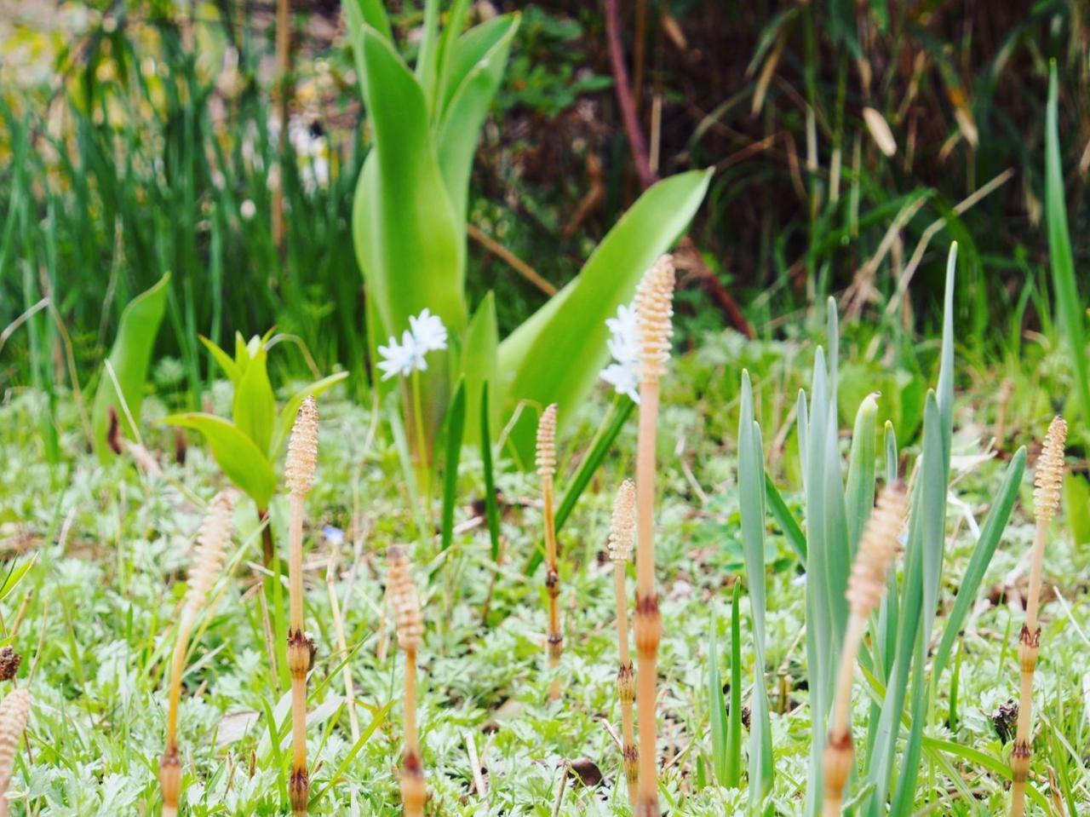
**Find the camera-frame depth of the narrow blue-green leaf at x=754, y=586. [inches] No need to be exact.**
approx. 18 inches

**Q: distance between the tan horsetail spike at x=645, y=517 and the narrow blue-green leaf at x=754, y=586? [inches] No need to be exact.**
approx. 3 inches

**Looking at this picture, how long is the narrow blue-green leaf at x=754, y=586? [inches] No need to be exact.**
approx. 5 inches

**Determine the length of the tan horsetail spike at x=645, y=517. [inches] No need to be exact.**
approx. 5 inches

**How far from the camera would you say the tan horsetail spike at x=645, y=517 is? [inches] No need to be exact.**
approx. 15 inches

